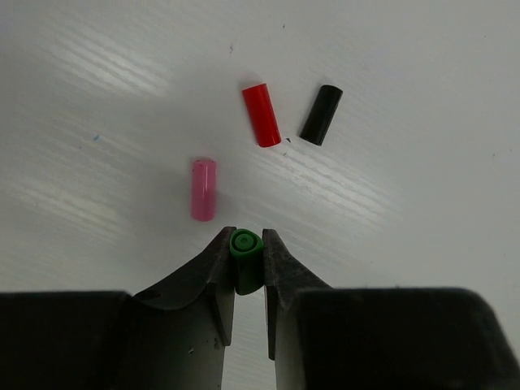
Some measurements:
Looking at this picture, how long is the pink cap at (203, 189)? 1.3 in
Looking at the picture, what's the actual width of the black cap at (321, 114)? 0.5 in
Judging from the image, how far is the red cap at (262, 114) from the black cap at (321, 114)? 1.3 in
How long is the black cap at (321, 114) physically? 1.2 in
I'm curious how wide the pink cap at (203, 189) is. 0.5 in
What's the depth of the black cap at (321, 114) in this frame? 6.6 in
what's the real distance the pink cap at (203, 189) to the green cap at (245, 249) 2.3 in
